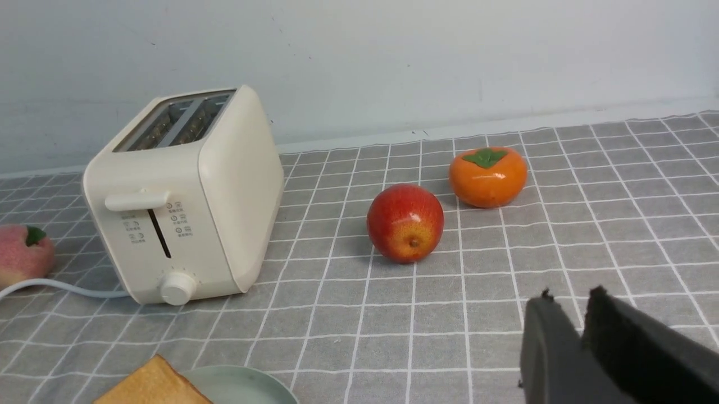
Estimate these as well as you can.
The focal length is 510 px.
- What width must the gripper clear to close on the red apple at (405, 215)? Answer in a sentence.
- The real-world width of the red apple at (405, 215) is close to 0.08 m.
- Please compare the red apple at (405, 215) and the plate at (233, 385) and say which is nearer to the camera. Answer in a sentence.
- Of the red apple at (405, 215) and the plate at (233, 385), the lower depth value goes to the plate.
